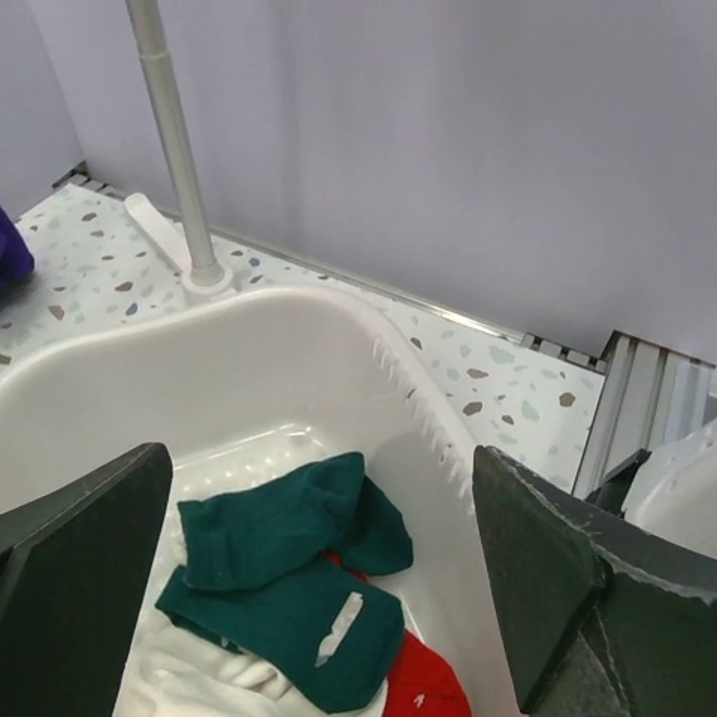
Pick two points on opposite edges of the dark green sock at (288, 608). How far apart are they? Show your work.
Physical size ≈ 7.1 cm
Endpoints: (261, 657), (318, 558)
Size in pixels = √((318 − 261)² + (657 − 558)²) = 114 px
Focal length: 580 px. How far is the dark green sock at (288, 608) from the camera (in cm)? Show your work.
Distance from the camera = focal length × physical size / size in pixels = 580 × 7.1 / 114 = 36.1 cm
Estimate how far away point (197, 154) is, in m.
0.71
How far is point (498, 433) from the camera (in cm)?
52.9
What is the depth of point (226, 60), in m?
0.60
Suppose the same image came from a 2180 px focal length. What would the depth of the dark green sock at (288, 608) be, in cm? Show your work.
Distance from the camera = focal length × physical size / size in pixels = 2180 × 7.1 / 114 = 135.8 cm
